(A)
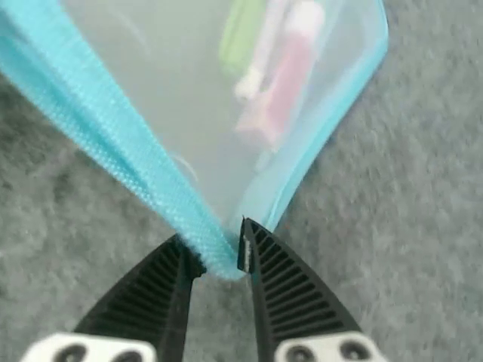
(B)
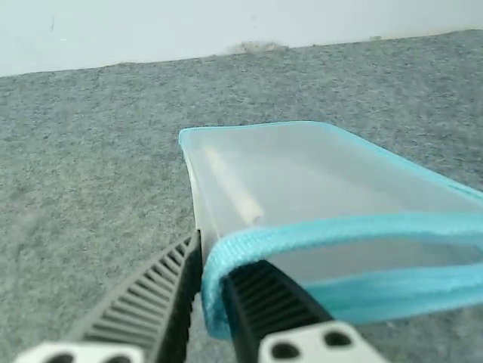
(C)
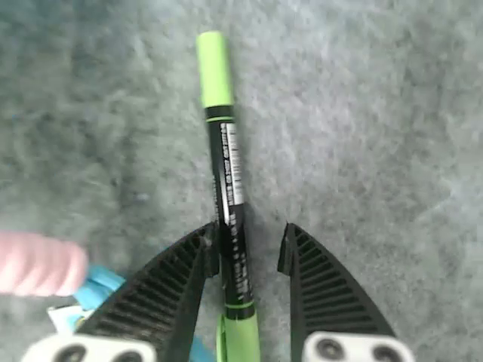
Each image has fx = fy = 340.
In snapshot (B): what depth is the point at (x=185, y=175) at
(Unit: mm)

approx. 250 millimetres

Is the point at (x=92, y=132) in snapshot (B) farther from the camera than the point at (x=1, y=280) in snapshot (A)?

yes

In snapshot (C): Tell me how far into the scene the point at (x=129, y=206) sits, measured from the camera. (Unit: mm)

approx. 131 millimetres

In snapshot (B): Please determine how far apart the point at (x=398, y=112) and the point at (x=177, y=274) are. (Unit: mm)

approx. 244 millimetres

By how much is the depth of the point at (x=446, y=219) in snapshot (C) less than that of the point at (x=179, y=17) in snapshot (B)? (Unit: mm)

209 millimetres

